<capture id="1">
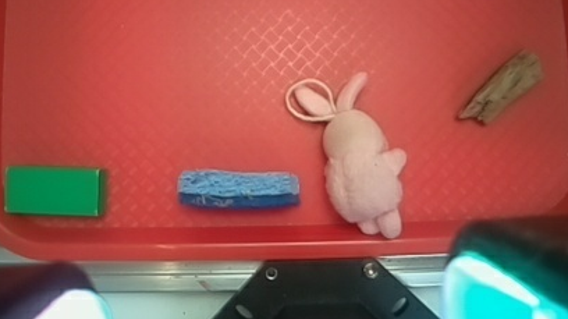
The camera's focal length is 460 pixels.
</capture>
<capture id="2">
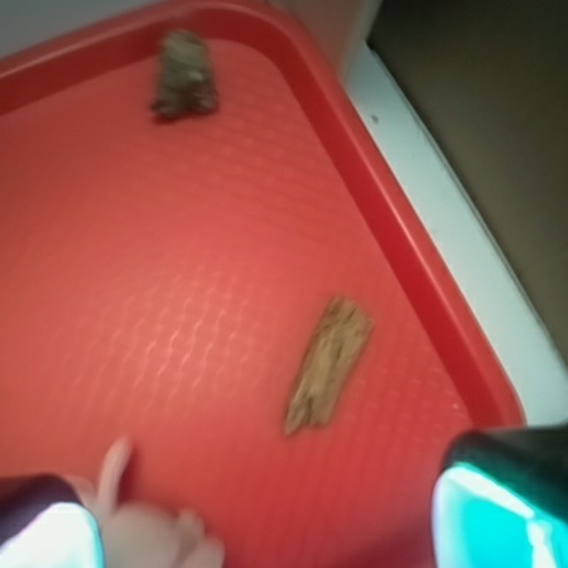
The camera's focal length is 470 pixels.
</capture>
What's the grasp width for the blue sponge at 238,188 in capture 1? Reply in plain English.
The real-world width of the blue sponge at 238,188 in capture 1 is close to 2.3 cm.
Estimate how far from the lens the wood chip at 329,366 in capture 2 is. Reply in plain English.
Measured from the camera, the wood chip at 329,366 in capture 2 is 22.2 cm away.
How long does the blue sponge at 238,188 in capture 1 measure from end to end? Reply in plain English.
Measured along its longest side, the blue sponge at 238,188 in capture 1 is about 7.5 cm.
